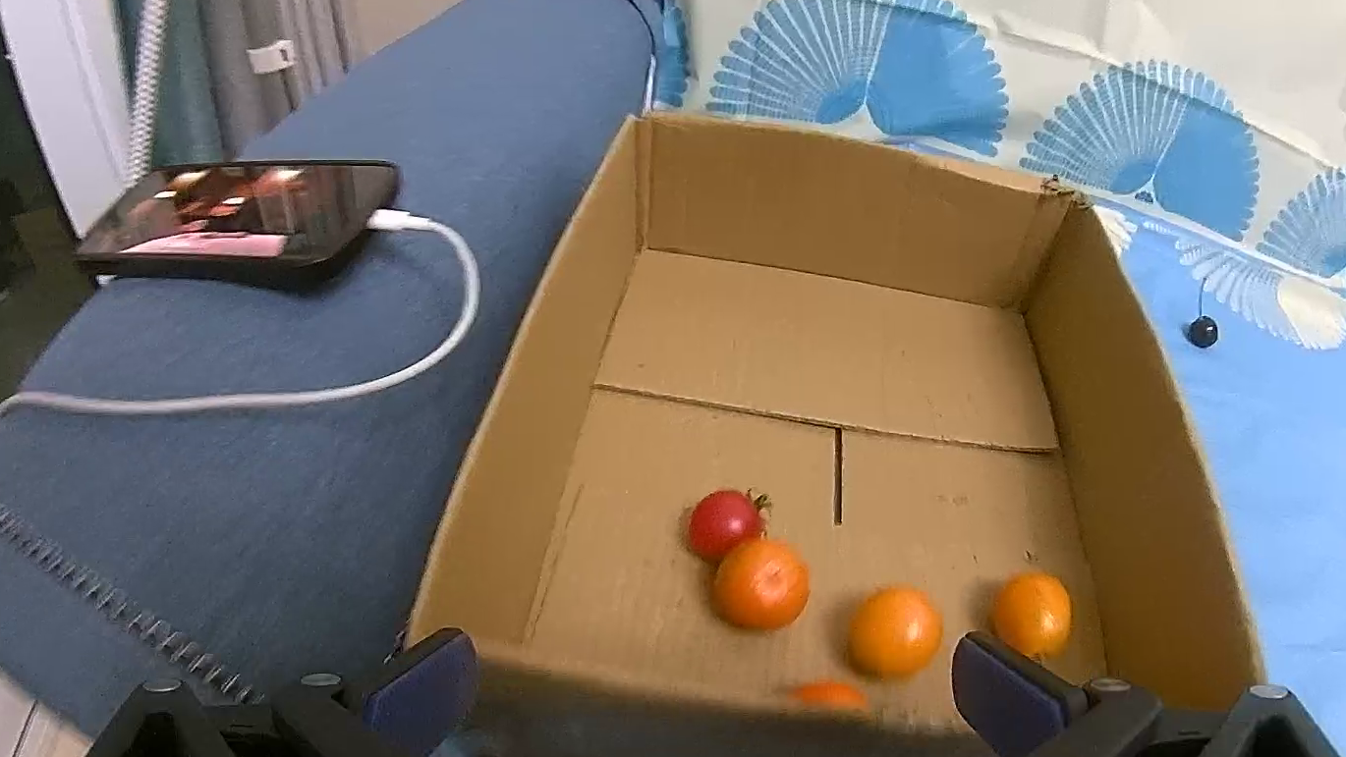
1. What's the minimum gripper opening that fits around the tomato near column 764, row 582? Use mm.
39 mm
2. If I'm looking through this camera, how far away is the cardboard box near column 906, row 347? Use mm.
432 mm
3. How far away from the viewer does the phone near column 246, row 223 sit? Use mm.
243 mm
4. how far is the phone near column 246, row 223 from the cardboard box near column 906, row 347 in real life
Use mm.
363 mm
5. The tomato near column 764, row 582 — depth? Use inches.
11 in
